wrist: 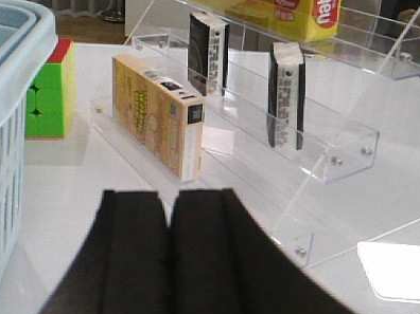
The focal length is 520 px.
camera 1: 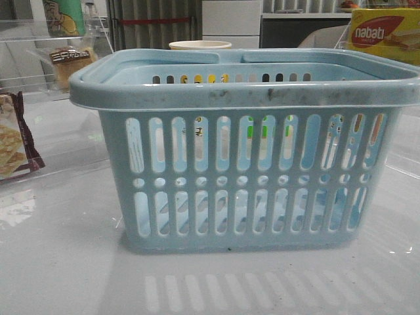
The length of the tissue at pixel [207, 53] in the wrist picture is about 8 cm.
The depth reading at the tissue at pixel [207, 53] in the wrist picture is 50 cm.
